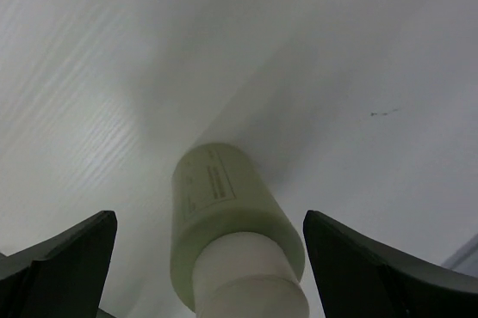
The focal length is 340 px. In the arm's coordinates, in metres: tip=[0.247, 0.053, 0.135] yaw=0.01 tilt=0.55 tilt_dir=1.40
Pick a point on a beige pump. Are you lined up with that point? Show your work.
Beige pump: pixel (238, 250)
Spot straight below the gripper: (200, 183)
Gap right in the picture ≈ 0.012 m
Gap up in the picture ≈ -0.013 m
Picture right, in the arm's axes = (cos(yaw), sin(yaw)) = (cos(0.01), sin(0.01)) = (1.000, 0.010)
Picture up, in the arm's axes = (-sin(yaw), cos(yaw)) = (-0.010, 1.000)
Move = gap right * picture right + gap up * picture up = 0.012 * (1.000, 0.010) + (-0.013) * (-0.010, 1.000) = (0.012, -0.013) m
Goal = tip + move = (0.247, 0.053) + (0.012, -0.013) = (0.259, 0.040) m
Length of the move = sqrt(0.012^2 + (-0.013)^2) = 0.018 m
Lined up (within 0.02 m)? 0.018 < 0.02, so yes
